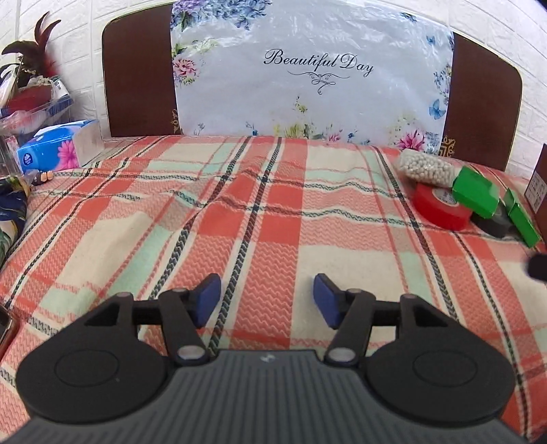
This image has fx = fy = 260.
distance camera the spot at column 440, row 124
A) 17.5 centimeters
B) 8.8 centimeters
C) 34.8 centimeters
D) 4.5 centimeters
C
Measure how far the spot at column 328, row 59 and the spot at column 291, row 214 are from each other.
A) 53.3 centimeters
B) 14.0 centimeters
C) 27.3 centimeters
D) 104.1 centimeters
C
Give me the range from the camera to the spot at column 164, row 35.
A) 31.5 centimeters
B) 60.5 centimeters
A
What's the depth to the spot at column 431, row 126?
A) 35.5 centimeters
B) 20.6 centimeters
A
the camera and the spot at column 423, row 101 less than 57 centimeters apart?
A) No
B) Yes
B
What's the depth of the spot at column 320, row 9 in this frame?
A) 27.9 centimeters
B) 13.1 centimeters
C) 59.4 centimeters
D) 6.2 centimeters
A
